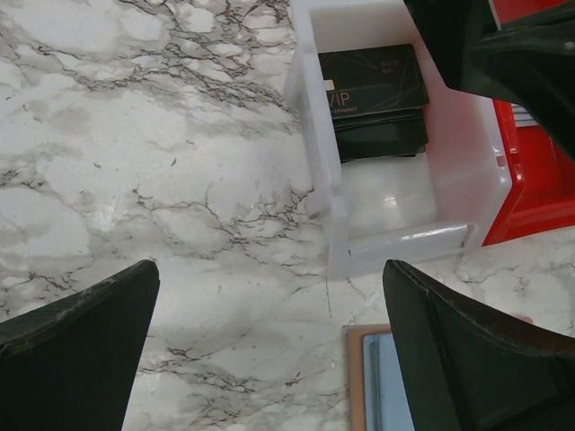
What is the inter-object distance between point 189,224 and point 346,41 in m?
0.179

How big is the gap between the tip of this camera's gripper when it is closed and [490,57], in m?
0.137

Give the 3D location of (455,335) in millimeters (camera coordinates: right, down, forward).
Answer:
(39, 27, 88)

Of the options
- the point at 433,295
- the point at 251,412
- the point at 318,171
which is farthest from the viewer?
the point at 251,412

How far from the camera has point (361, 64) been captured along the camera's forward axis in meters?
0.298

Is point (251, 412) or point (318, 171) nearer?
point (318, 171)

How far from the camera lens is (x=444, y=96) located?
0.933 ft

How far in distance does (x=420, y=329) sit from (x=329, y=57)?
24.0 cm

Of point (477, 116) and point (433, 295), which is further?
point (477, 116)

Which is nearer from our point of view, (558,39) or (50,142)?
(558,39)

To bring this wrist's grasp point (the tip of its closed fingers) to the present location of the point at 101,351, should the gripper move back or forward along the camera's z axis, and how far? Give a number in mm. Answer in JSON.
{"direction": "back", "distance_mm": 47}

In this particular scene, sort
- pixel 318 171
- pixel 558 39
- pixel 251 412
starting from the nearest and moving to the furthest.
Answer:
pixel 558 39 → pixel 318 171 → pixel 251 412

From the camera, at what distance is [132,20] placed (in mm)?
303

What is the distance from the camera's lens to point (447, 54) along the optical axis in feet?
0.656

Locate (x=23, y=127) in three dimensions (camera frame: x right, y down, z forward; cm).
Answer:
(-19.3, -6.5, 28.4)

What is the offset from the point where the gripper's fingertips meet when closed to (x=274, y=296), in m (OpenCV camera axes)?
(-0.004, 0.041, 0.147)

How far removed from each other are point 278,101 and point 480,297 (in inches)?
9.06

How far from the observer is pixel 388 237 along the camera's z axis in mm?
269

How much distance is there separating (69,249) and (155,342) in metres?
0.092

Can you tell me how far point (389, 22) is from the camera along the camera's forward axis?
10.74 inches

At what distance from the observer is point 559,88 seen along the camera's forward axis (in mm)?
154

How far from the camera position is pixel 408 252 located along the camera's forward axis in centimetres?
27.6

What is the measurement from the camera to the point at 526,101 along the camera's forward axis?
0.174 m

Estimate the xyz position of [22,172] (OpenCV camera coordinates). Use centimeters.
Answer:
(-19.2, -3.1, 28.1)

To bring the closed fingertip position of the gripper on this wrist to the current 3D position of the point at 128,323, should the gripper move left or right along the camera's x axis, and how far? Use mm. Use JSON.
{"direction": "left", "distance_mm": 43}

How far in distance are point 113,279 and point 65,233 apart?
0.196 m

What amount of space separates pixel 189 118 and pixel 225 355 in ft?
0.595
